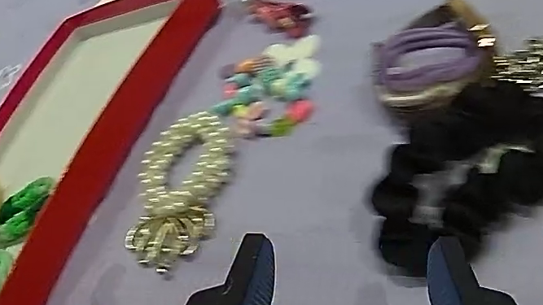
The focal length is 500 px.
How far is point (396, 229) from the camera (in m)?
0.172
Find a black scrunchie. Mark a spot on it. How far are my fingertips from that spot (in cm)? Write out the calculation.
Where the fingertips would meet: pixel (349, 257), depth ≈ 12.9 cm
Black scrunchie: pixel (490, 113), depth ≈ 18.6 cm
Forward = object depth - fingertip depth = 18.6 - 12.9 = 5.7 cm
Right of the fingertips ≈ 5.4 cm
Down from the fingertips ≈ -3.9 cm
Distance = √(forward² + right² + down²) = √(5.7² + 5.4² + (-3.9)²) = 8.8 cm
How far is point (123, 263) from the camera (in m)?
0.227
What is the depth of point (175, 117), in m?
0.286
